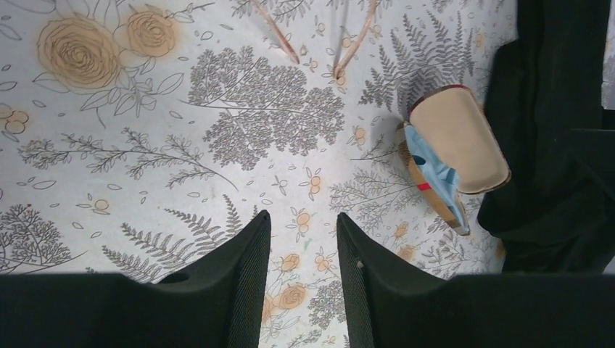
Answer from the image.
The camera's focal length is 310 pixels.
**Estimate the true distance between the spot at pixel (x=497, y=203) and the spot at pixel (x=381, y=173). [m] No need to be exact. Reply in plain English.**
Straight-line distance, the spot at pixel (x=497, y=203) to the spot at pixel (x=381, y=173): 0.21 m.

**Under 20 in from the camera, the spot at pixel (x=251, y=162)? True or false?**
True

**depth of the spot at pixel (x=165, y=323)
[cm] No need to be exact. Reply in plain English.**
Seen from the camera, the spot at pixel (x=165, y=323) lies at a depth of 5 cm.

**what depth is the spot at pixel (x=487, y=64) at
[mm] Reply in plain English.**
Looking through the camera, the spot at pixel (x=487, y=64) is about 351 mm away.

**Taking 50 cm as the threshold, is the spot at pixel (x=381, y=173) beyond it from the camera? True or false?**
False

